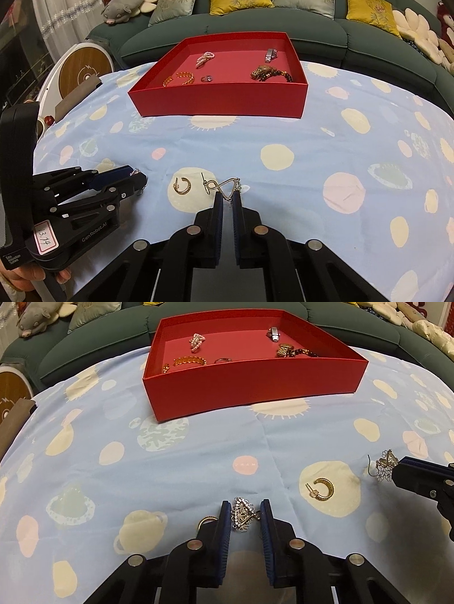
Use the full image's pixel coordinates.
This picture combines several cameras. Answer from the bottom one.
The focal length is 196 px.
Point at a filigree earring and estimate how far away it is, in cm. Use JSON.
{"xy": [243, 518], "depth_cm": 12.4}
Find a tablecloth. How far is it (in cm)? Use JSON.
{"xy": [189, 468], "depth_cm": 14.6}
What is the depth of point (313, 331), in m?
0.25
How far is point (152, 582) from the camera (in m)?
0.06
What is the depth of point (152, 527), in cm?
11.7
